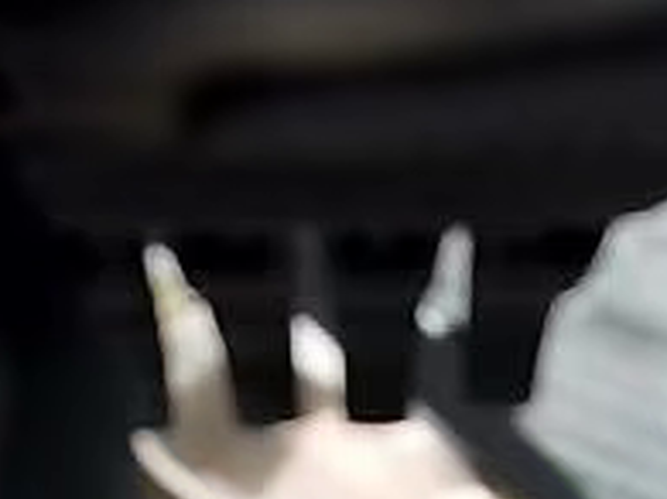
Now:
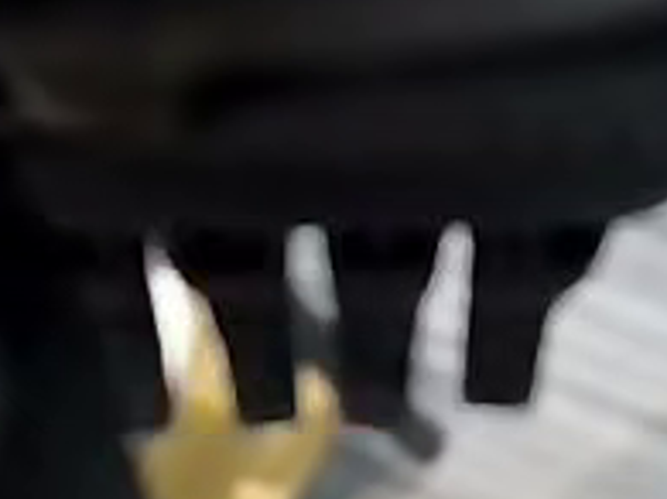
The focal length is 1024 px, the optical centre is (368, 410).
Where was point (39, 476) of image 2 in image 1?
on the gripper
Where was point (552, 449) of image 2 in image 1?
out of view
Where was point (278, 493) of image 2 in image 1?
out of view
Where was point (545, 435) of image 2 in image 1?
out of view
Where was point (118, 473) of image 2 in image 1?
on the gripper
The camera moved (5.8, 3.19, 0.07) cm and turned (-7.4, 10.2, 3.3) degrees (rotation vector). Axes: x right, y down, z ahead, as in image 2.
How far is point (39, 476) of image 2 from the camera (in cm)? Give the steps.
Same point in image 1: it moves with the camera, so can't triangulate
Estimated depth ≈ 6.6 cm
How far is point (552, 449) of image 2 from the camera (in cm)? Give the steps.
Same point in image 1: out of view, so can't triangulate
Estimated depth ≈ 64.8 cm
